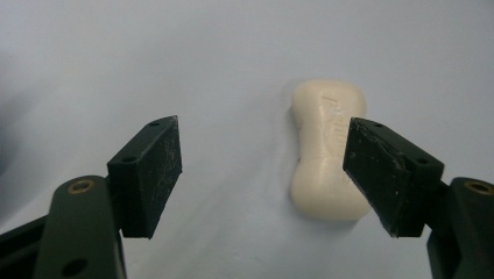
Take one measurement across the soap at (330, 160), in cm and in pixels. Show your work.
True span ~ 9.1 cm
Opposite edges: (330, 80), (330, 220)
Span in pixels = 220 - 80 = 140 px
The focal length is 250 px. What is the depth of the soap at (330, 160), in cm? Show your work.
Depth = focal length * true span / span in pixels = 250 * 9.1 / 140 = 16.2 cm
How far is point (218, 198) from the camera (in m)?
0.17
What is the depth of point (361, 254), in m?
0.17
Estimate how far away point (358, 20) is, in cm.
22.2
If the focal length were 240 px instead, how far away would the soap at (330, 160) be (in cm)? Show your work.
Depth = focal length * true span / span in pixels = 240 * 9.1 / 140 = 15.6 cm
